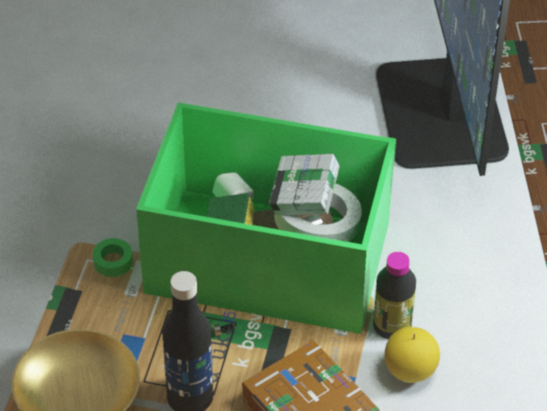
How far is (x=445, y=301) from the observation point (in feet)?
7.516

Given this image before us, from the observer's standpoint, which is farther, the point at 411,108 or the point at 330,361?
the point at 411,108

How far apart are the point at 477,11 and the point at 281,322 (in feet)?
1.583

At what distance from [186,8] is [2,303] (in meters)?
0.637

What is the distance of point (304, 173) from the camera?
88.27 inches

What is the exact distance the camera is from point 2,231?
2373 mm

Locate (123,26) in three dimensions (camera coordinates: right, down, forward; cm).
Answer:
(-23.4, -28.0, 265.9)

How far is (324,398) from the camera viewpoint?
213.9cm

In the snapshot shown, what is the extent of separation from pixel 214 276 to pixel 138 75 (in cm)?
47.1

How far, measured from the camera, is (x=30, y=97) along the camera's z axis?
2552 millimetres

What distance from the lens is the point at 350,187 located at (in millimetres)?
2337

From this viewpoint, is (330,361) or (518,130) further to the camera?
(518,130)

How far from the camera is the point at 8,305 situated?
2.285 meters

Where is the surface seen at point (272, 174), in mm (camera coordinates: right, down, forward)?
(-2, -43, 2353)

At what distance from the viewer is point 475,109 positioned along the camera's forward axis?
7.372 feet

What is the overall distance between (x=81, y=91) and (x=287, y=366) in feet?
2.040

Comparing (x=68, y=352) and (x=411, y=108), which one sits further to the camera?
(x=411, y=108)
